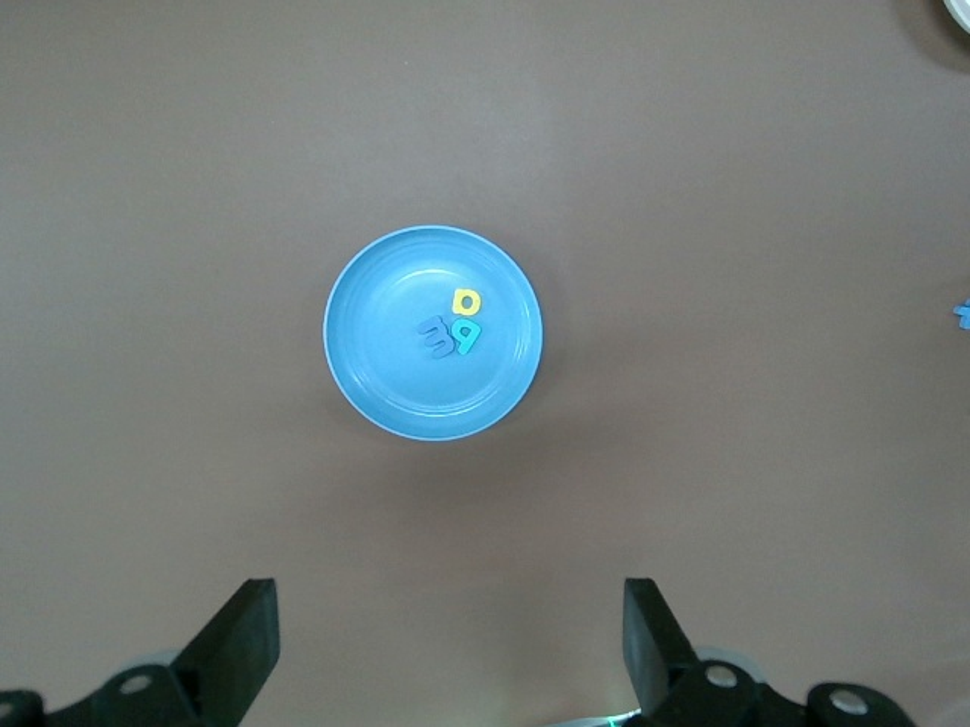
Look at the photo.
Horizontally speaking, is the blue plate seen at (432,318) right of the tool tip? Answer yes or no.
no
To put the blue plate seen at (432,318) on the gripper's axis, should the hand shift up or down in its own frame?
It's up in the gripper's frame.
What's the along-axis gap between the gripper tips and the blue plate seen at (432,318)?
386 mm in the pointing direction.
